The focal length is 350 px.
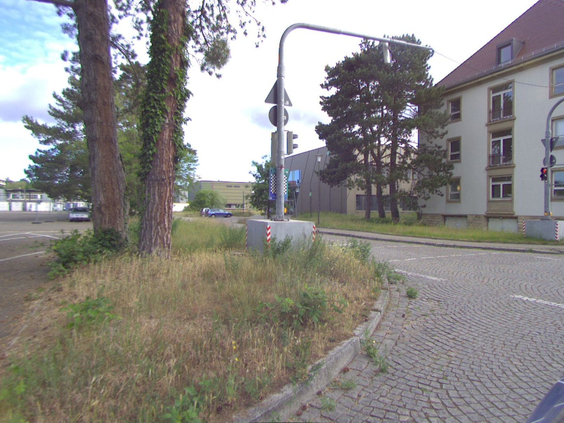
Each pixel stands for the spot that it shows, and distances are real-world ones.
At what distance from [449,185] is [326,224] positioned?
43.4 feet

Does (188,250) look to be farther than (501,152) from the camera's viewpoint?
No

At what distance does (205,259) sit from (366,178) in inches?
888

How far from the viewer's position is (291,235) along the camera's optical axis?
29.3 feet

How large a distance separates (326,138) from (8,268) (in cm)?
2629

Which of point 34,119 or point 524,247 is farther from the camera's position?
point 34,119

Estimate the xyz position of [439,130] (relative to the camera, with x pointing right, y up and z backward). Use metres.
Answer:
(12.43, 6.12, -27.30)

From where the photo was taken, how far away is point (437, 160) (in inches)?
1062

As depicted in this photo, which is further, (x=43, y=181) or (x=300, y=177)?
(x=300, y=177)

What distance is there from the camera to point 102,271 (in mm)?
6401

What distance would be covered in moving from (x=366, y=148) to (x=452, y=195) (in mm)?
10225

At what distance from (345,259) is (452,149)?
2862 cm

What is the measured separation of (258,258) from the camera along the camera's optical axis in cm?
794

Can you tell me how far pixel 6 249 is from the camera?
33.6ft

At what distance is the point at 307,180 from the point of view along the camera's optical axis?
179 ft

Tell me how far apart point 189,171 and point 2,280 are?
3117cm

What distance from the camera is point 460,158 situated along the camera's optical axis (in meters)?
30.4

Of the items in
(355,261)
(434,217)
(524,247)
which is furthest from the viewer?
(434,217)

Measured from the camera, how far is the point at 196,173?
37759 millimetres

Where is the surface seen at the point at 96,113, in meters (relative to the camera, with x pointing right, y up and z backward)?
(-3.95, 2.01, -7.52)

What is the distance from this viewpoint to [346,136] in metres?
29.6

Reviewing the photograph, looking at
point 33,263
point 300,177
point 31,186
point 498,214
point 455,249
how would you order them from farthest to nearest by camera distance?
point 300,177 → point 31,186 → point 498,214 → point 455,249 → point 33,263

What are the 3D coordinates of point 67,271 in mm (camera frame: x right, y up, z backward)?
(-4076, -1092, -6743)
